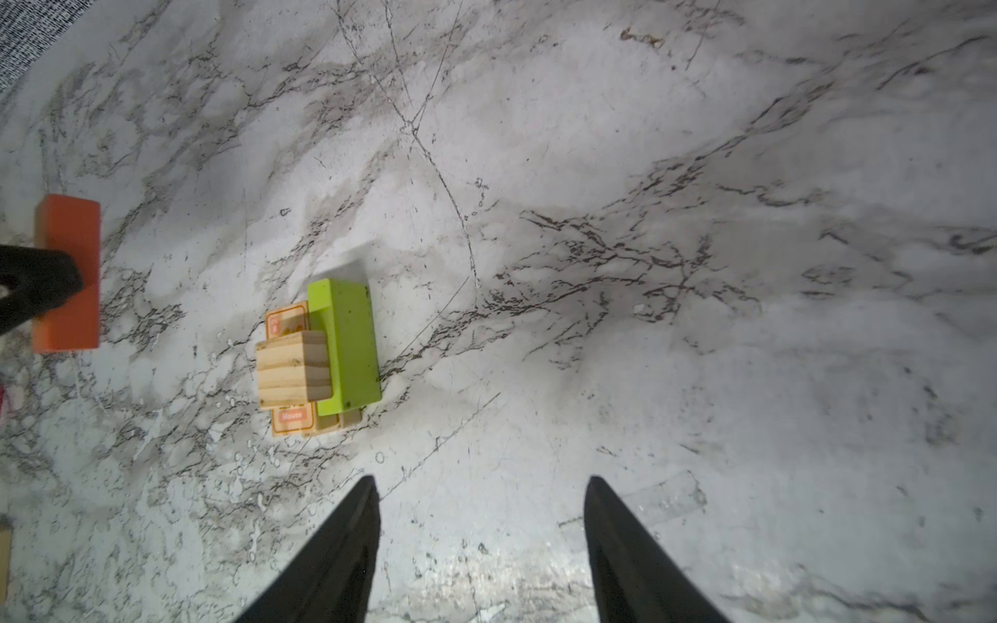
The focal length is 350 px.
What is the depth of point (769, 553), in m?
0.123
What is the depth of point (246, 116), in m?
0.244
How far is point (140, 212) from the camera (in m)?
0.283
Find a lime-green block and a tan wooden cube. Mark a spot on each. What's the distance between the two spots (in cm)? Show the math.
Lime-green block: pixel (340, 314), depth ≈ 17.0 cm
Tan wooden cube: pixel (292, 357), depth ≈ 15.1 cm
Gap across the image ≈ 2.1 cm
Depth gap = 17.0 - 15.1 = 1.9 cm
Distance = √(gap across the image² + depth gap²) = √(2.1² + 1.9²) = 2.8 cm
